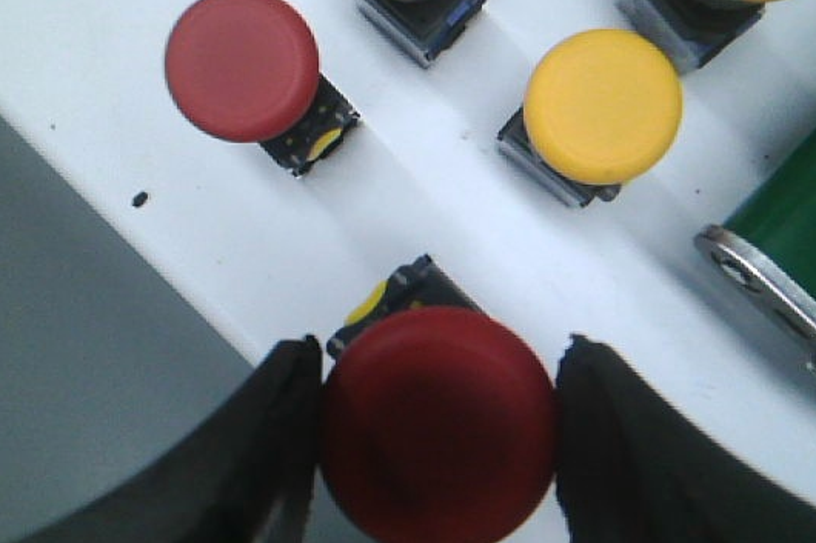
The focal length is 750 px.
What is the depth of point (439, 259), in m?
0.259
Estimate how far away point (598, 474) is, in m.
0.102
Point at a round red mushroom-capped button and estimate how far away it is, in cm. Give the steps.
Location: (244, 73)
Edges: (165, 64), (317, 64)
Apparent size = 317 - 165 = 152 px
Real size ≈ 3.8 cm
Depth = focal length × real size / apparent size = 750 × 3.8 / 152 = 18.8 cm
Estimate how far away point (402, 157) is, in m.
0.261
